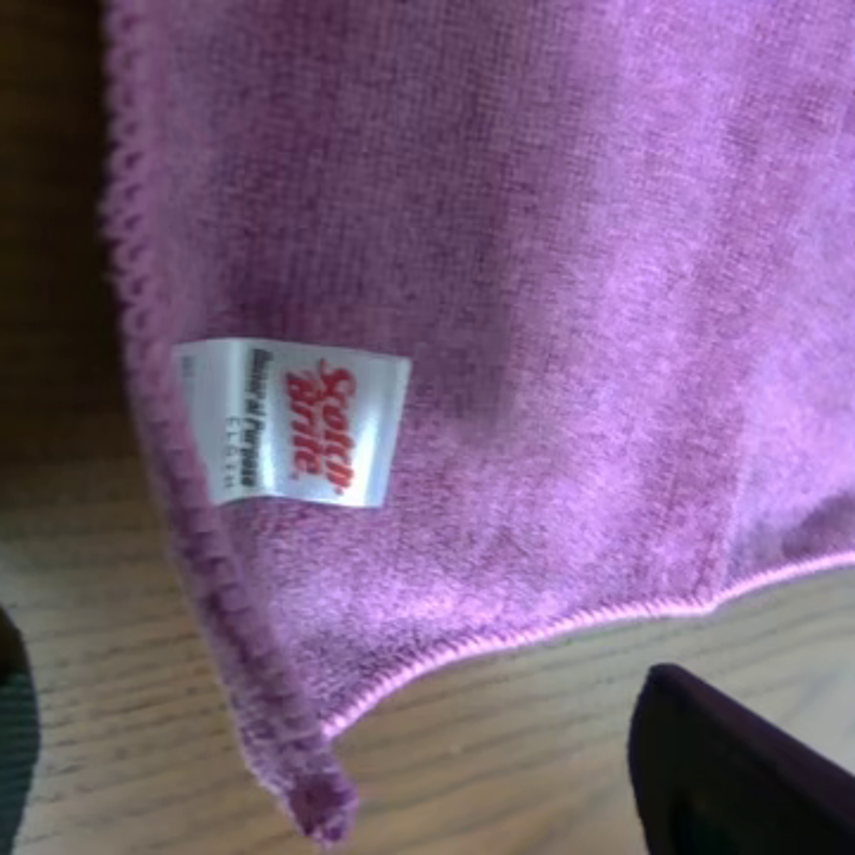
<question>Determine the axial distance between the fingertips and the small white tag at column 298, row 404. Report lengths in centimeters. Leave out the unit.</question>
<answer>2.2</answer>
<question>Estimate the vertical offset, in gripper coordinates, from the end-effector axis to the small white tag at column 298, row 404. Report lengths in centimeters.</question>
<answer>up 3.0</answer>
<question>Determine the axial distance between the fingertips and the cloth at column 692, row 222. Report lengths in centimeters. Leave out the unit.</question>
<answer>6.8</answer>
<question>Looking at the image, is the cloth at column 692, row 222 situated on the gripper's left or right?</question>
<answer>right</answer>
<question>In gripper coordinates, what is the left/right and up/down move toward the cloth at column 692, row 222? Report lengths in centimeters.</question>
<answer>right 6.6 / up 4.5</answer>
